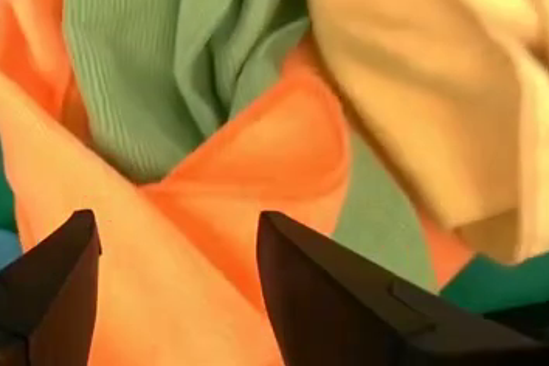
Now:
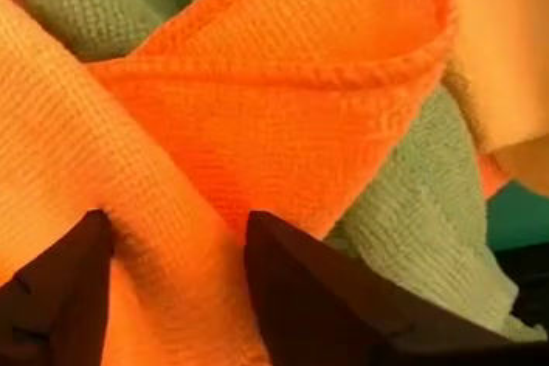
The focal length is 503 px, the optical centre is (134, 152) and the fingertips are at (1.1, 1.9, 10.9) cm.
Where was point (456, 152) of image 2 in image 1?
[408, 232]
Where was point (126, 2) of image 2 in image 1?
[160, 144]
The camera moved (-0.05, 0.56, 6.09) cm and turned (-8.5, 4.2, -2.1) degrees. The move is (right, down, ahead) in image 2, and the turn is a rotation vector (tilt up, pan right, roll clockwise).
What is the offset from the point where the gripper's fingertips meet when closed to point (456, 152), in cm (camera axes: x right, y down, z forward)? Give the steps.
Match in image 1: (408, 232)
Lens distortion: small
Without the rotation = (408, 232) rotated by (8.5, -4.2, 2.1) degrees = (357, 164)
Disparity in x = 357 − 456 = -99 px
Pixels from centre = 357 − 134 = 223 px
Depth = (focal length × move right − pixels from centre × move ahead) / disparity = (503 × (-0.05) − 223 × 6.09) / (-99) = (-25.15 − 1358.07) / (-99) = -1383.22 / (-99) = 14.0 cm
Right of the camera = (x − centre x) × depth / focal length = (456 − 134) × 14.0 / 503 = 9.0 cm
Down from the camera = (y − centre y) × depth / focal length = (152 − 152) × 14.0 / 503 = 0.0 cm
Offset = (right, down, depth) − fingertips = (9.0, 0.0, 14.0) − (1.1, 1.9, 10.9) = (7.9, -1.9, 3.1) cm
If I closed now, would that point be between the fingertips? no
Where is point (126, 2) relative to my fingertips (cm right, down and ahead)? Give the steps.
Match in image 1: (160, 144)
Lens distortion: small
Without the rotation = (160, 144) rotated by (8.5, -4.2, 2.1) degrees = (125, 69)
Disparity in y = 69 − 2 = 67 px
Pixels from centre = 69 − 152 = -83 px
Depth = (focal length × move down − pixels from centre × move ahead) / disparity = (503 × 0.56 − (-83) × 6.09) / 67 = (281.68 − (-505.47)) / 67 = 787.15 / 67 = 11.7 cm
Right of the camera = (x − centre x) × depth / focal length = (126 − 134) × 11.7 / 503 = -0.2 cm
Down from the camera = (y − centre y) × depth / focal length = (2 − 152) × 11.7 / 503 = -3.5 cm
Offset = (right, down, depth) − fingertips = (-0.2, -3.5, 11.7) − (1.1, 1.9, 10.9) = (-1.3, -5.4, 0.8) cm
If I closed now, would that point be between the fingertips? no
